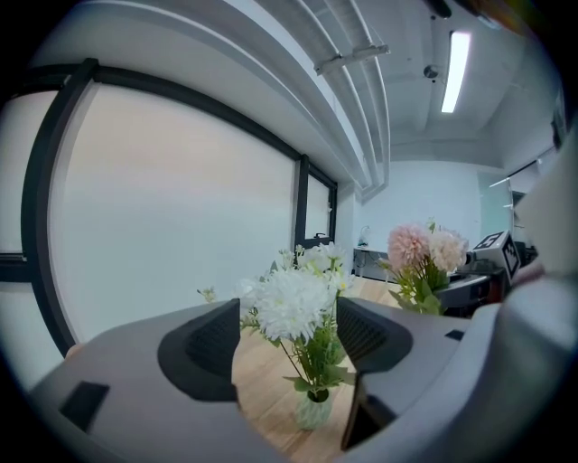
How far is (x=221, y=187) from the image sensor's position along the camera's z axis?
29.23 inches

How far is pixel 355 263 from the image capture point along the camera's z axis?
2.294 metres

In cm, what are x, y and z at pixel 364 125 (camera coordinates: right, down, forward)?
(65.6, -92.4, 91.1)

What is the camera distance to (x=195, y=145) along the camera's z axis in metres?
0.582

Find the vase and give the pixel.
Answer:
(312,408)

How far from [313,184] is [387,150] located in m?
0.956

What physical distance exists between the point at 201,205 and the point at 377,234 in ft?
9.051

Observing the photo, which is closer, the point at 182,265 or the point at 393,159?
the point at 182,265

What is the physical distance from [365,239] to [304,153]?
2.078m

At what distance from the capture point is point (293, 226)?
4.247ft

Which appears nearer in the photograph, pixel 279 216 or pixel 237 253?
pixel 237 253

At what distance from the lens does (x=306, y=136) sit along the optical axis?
0.925 meters

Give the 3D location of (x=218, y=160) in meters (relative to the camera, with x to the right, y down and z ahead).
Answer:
(-0.415, -0.422, 0.700)

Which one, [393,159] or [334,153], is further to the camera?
[393,159]

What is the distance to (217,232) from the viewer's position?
29.38 inches

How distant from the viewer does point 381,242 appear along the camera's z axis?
230.2cm

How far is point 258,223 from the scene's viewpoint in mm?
985

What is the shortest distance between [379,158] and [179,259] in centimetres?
336.1
